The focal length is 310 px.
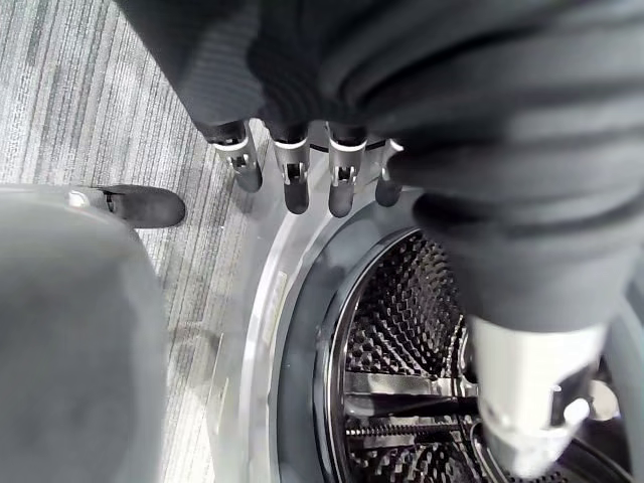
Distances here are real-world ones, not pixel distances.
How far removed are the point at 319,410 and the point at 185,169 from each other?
0.425 m

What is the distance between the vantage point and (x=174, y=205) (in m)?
0.506

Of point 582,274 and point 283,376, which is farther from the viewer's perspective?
point 283,376

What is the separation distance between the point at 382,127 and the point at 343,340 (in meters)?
0.319

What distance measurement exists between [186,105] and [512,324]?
108 millimetres

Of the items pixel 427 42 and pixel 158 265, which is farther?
pixel 158 265

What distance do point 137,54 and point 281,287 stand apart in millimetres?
411

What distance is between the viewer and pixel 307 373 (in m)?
0.357

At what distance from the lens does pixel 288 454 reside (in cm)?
33.8

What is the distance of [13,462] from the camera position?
14.2cm

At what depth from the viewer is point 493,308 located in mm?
73

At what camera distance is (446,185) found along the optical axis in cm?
6.3

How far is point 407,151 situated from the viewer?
0.071 m

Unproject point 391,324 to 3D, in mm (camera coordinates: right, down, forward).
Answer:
(108, 112, 539)

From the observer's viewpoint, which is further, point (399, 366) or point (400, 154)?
point (399, 366)

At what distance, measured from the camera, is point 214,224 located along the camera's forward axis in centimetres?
55.6

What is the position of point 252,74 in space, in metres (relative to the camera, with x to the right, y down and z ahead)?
(-0.019, -0.045, 0.077)

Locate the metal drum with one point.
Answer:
(404,371)
